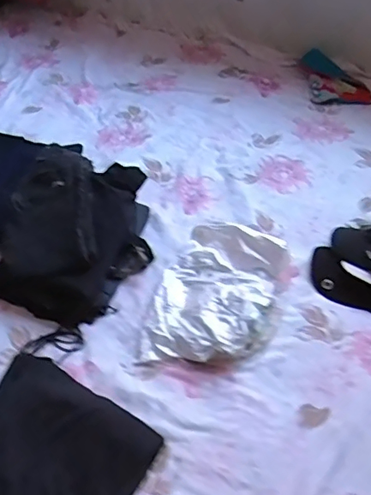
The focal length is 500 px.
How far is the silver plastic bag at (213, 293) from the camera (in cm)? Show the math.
Endpoints: (137, 362), (284, 242)
Physical span: about 40.3 cm
Span in pixels = sqrt((284 - 137)^2 + (362 - 242)^2) = 190 px
Depth = focal length * physical span / span in pixels = 500 * 40.3 / 190 = 106.1 cm
